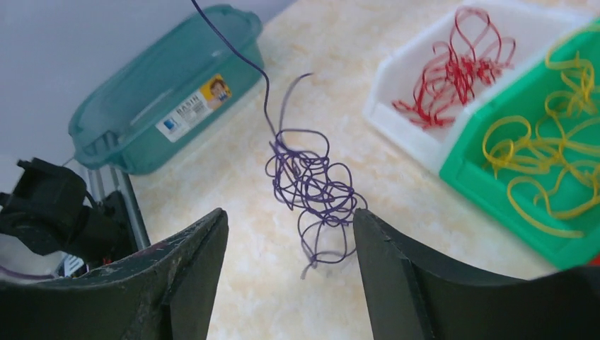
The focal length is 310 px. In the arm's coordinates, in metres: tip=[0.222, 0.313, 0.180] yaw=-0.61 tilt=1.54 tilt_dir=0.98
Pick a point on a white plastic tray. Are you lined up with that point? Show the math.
White plastic tray: pixel (534, 24)
Where the gripper would land if lowered straight down: (362, 306)
Offset right in the picture ~ 0.213 m
Offset up in the picture ~ 0.221 m
Picture right, in the arm's axes = (cos(yaw), sin(yaw)) = (cos(-0.61), sin(-0.61)) = (0.820, -0.573)
Picture up, in the arm's axes = (-sin(yaw), cos(yaw)) = (0.573, 0.820)
Move = offset right * picture right + offset up * picture up = 0.213 * (0.820, -0.573) + 0.221 * (0.573, 0.820) = (0.301, 0.059) m
Goal = tip + move = (0.222, 0.313) + (0.301, 0.059) = (0.523, 0.372) m
Length of the move = sqrt(0.301**2 + 0.059**2) = 0.307 m
Lined up (within 0.02 m)? 0.307 >= 0.02, so no
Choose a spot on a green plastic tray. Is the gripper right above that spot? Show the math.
Green plastic tray: pixel (519, 100)
Where the gripper would land if lowered straight down: (362, 306)
Offset right in the picture ~ 0.165 m
Offset up in the picture ~ 0.129 m
Picture right, in the arm's axes = (cos(yaw), sin(yaw)) = (cos(-0.61), sin(-0.61)) = (0.820, -0.573)
Picture up, in the arm's axes = (-sin(yaw), cos(yaw)) = (0.573, 0.820)
Move = offset right * picture right + offset up * picture up = 0.165 * (0.820, -0.573) + 0.129 * (0.573, 0.820) = (0.209, 0.011) m
Goal = tip + move = (0.222, 0.313) + (0.209, 0.011) = (0.431, 0.324) m
Length of the move = sqrt(0.209**2 + 0.011**2) = 0.209 m
Lined up (within 0.02 m)? 0.209 >= 0.02, so no
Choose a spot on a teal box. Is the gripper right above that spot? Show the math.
Teal box: pixel (140, 130)
Where the gripper would land if lowered straight down: (362, 306)
Offset right in the picture ~ -0.272 m
Offset up in the picture ~ 0.239 m
Picture right, in the arm's axes = (cos(yaw), sin(yaw)) = (cos(-0.61), sin(-0.61)) = (0.820, -0.573)
Picture up, in the arm's axes = (-sin(yaw), cos(yaw)) = (0.573, 0.820)
Move = offset right * picture right + offset up * picture up = -0.272 * (0.820, -0.573) + 0.239 * (0.573, 0.820) = (-0.086, 0.352) m
Goal = tip + move = (0.222, 0.313) + (-0.086, 0.352) = (0.136, 0.665) m
Length of the move = sqrt((-0.086)**2 + 0.352**2) = 0.362 m
Lined up (within 0.02 m)? 0.362 >= 0.02, so no
